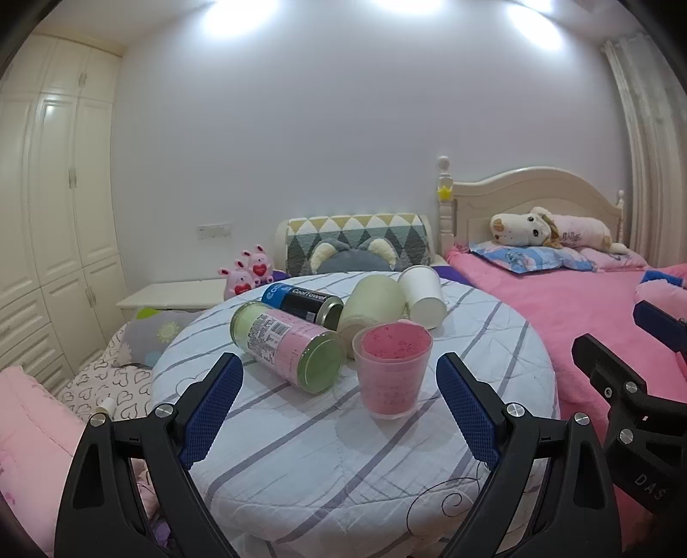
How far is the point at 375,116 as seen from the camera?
1.15 meters

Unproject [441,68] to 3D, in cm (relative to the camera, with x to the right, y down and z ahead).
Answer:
(56.7, -116.5, 100.8)

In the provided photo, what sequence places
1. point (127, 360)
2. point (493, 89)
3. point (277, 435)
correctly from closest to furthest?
1. point (277, 435)
2. point (127, 360)
3. point (493, 89)

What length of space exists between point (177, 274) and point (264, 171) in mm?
897

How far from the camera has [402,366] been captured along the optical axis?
18.7 cm

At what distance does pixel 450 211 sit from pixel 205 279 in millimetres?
1486

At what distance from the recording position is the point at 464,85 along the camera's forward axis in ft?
3.39

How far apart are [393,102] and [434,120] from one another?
23.2 centimetres

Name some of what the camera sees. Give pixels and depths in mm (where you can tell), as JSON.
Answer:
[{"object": "wardrobe", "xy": [52, 215]}, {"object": "black-and-blue can", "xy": [303, 303], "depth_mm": 334}, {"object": "white paper cup", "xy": [423, 296], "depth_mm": 333}, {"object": "round striped table", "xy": [301, 451], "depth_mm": 174}, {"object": "pink speckled cup", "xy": [392, 371], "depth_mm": 190}, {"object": "pale green cup", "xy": [374, 311], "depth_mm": 288}]

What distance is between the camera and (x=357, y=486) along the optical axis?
0.467 feet

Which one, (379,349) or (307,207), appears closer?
(379,349)

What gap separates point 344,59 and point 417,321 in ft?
4.65

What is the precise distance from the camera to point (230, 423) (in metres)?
0.20

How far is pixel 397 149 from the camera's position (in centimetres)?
120.3

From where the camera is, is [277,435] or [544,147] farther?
[544,147]

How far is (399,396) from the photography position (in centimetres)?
19.9

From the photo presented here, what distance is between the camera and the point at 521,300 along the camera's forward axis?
0.71 m

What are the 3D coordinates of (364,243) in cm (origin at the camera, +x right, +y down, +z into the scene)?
(11.5, -16.7, 112.9)
